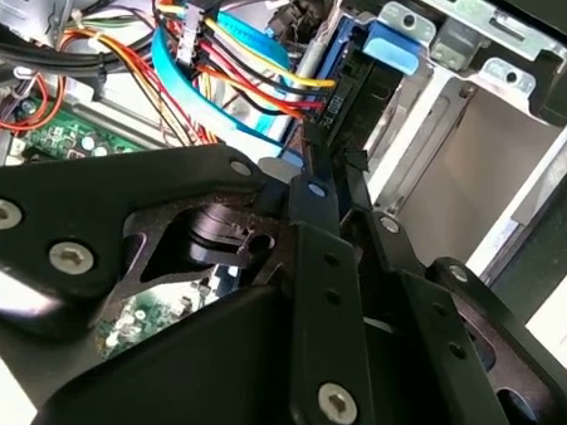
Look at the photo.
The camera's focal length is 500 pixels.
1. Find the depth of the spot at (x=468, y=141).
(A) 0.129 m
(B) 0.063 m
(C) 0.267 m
C
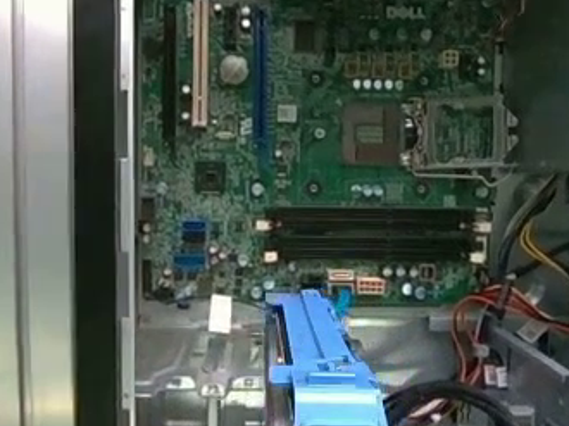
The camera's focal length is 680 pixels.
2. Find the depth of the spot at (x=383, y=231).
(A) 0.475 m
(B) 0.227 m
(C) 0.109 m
A
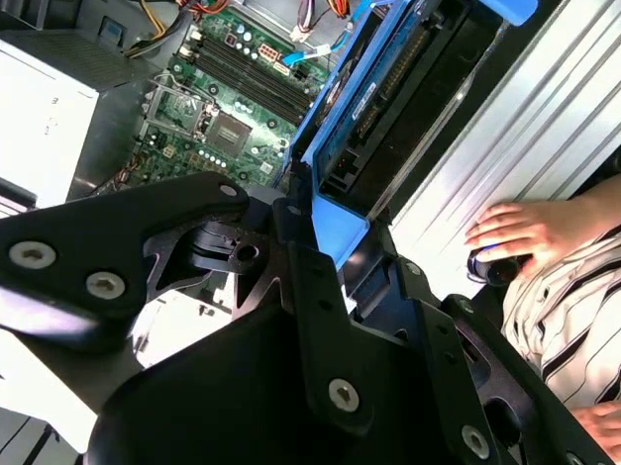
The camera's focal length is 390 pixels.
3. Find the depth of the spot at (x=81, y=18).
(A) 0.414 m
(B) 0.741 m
A
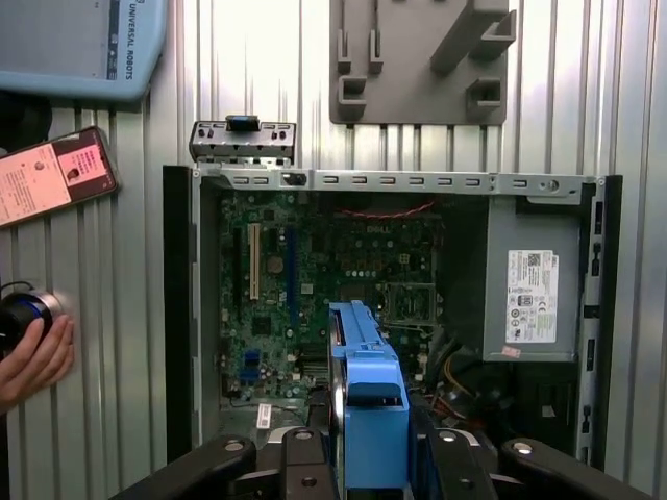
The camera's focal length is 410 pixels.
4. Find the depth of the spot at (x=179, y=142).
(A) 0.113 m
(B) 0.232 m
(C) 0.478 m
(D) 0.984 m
C
